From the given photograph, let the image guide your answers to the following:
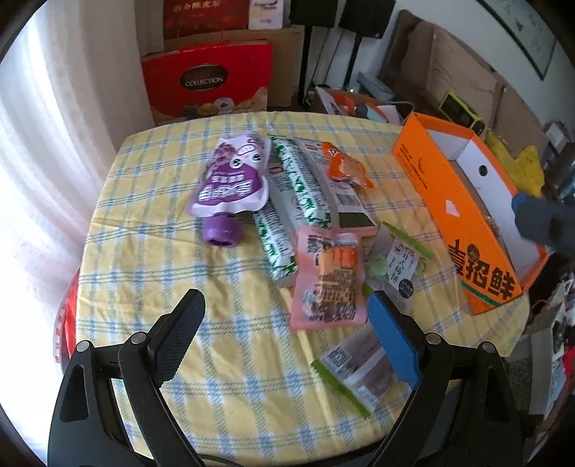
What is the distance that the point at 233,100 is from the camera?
489mm

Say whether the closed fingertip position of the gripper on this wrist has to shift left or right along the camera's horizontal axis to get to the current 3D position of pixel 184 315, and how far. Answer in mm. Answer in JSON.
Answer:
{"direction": "left", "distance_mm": 43}

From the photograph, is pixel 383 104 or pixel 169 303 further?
pixel 383 104

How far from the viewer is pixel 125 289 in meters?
0.151

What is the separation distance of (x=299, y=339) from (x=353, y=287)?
0.183 ft

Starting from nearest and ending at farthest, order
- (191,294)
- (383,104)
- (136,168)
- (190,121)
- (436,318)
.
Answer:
(191,294)
(436,318)
(136,168)
(190,121)
(383,104)

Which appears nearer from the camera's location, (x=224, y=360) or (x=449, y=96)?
(x=224, y=360)

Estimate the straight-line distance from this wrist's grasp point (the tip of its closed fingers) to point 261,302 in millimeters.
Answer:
40

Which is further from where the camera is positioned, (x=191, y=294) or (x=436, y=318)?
(x=436, y=318)

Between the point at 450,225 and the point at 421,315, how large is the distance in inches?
4.18

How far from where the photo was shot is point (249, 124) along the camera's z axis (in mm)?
270

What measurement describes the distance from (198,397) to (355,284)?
0.148m

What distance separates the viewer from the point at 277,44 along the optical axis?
1.427ft

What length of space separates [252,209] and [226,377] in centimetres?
13.1

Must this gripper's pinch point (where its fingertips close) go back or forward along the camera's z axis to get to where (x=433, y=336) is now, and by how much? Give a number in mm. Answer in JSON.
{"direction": "back", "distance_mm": 65}

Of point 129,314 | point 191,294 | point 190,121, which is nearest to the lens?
point 191,294

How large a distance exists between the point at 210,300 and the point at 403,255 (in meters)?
0.168

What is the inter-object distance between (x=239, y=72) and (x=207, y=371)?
0.567 meters

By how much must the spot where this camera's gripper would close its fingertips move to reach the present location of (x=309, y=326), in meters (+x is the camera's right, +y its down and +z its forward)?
(0.018, 0.034, 0.021)

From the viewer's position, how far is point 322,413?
0.390ft

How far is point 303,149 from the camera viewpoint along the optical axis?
0.727ft

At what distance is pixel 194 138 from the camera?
0.252 meters

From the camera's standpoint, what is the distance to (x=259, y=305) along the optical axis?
0.160 metres

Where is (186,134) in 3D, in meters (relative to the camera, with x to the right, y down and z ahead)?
(-0.132, -0.129, 0.256)

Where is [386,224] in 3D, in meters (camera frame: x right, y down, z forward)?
(0.104, -0.007, 0.211)

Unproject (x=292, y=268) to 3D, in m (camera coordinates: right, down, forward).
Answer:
(0.006, 0.029, 0.170)

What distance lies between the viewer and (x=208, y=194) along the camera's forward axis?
18.8cm
